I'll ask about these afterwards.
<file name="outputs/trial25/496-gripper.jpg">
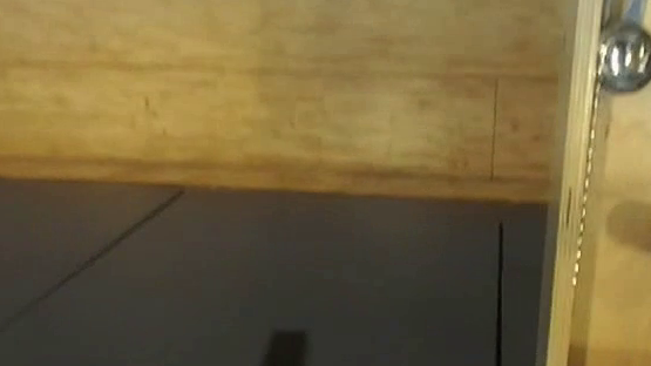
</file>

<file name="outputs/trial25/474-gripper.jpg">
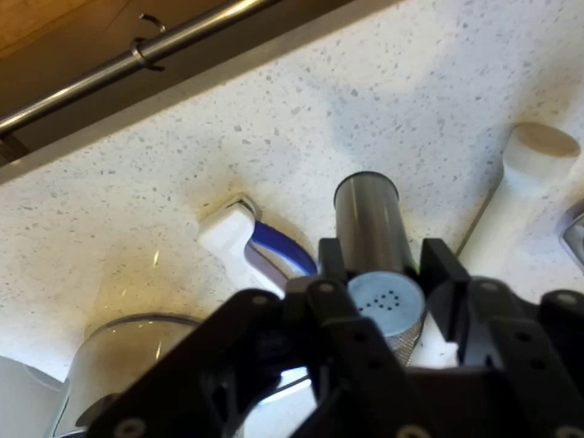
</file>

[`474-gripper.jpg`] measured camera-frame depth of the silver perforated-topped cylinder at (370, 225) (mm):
174
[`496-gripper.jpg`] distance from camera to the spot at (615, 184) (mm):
562
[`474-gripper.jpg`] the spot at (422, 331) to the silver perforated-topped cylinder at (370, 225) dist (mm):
254
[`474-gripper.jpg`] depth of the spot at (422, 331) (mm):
393
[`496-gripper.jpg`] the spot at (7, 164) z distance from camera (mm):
1356
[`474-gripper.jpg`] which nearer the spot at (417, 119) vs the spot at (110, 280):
spot at (417, 119)
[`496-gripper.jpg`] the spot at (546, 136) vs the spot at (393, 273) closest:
spot at (393, 273)
